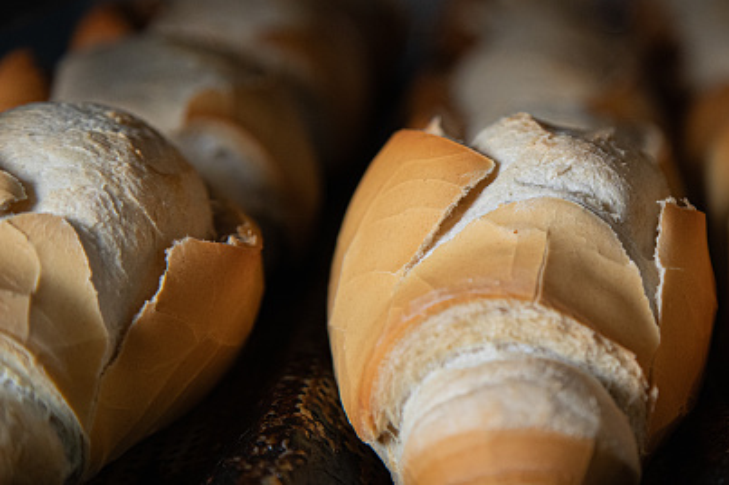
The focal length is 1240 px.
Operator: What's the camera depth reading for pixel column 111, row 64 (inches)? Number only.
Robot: 11.7
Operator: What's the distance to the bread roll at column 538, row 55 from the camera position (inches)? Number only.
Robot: 13.6
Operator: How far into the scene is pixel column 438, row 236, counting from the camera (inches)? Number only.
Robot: 9.3
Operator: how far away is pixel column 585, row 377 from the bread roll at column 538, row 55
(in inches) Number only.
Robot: 5.7
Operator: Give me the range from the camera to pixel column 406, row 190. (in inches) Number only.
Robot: 9.7
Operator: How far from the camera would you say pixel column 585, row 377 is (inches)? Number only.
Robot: 8.7
